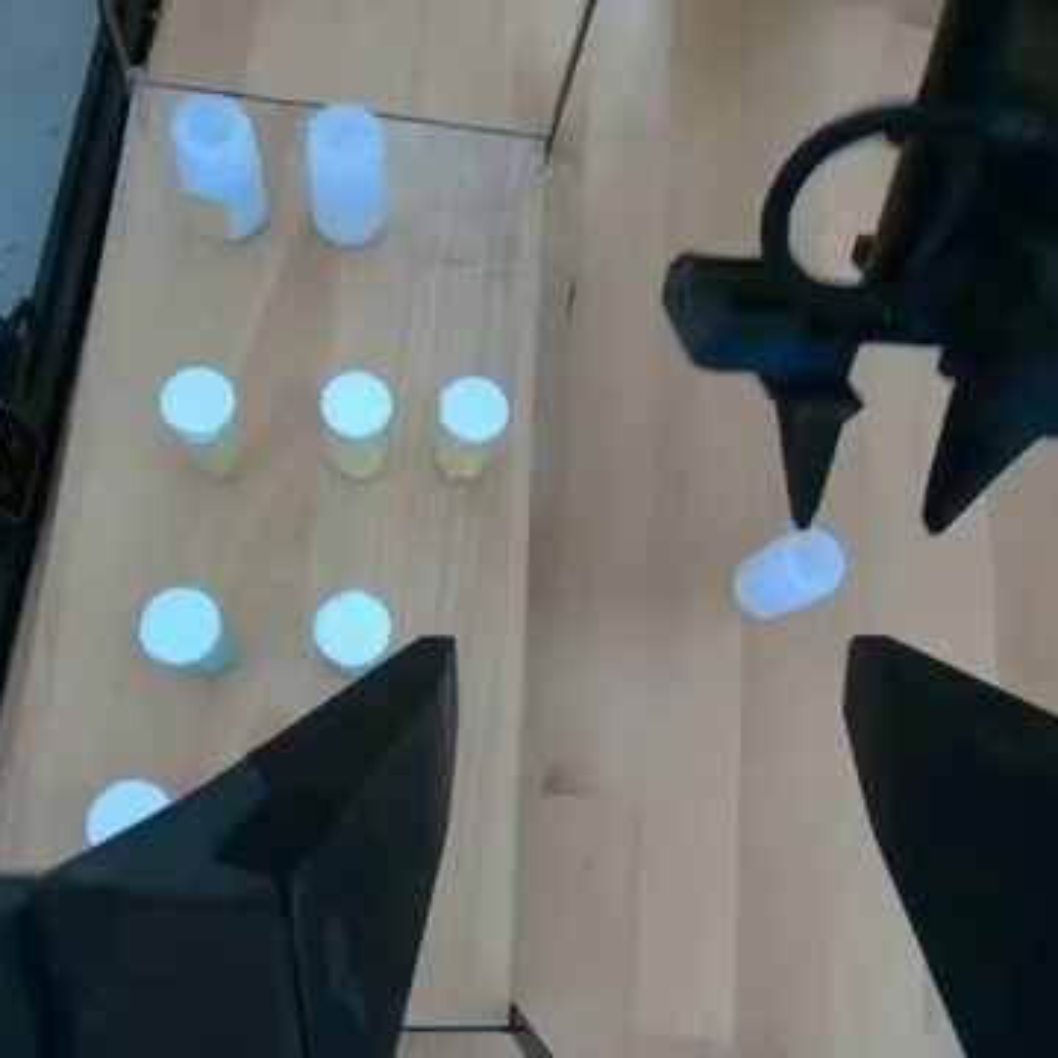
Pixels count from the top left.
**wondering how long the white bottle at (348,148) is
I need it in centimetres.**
~6.4 centimeters

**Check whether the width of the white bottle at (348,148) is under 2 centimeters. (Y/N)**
N

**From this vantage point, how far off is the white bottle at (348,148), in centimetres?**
~38.7 centimeters

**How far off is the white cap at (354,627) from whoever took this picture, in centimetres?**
~33.6 centimeters

